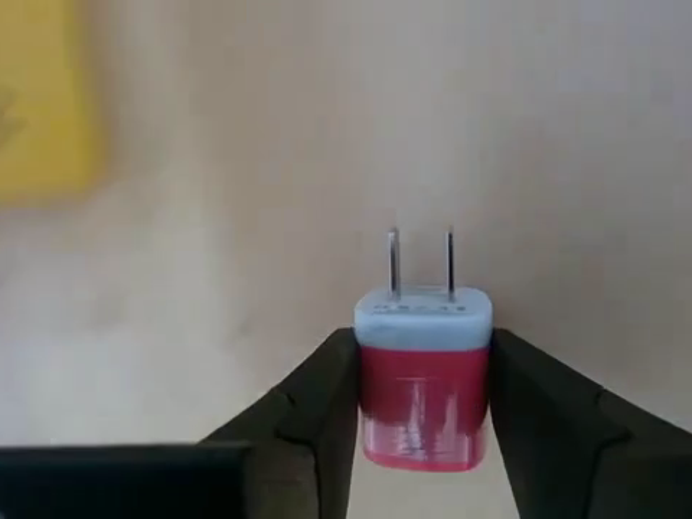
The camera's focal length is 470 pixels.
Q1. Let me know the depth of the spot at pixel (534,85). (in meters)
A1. Approx. 0.098 meters.

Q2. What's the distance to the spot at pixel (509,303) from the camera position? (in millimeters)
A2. Approx. 107 millimeters.

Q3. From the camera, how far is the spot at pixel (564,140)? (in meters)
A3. Approx. 0.097 meters.

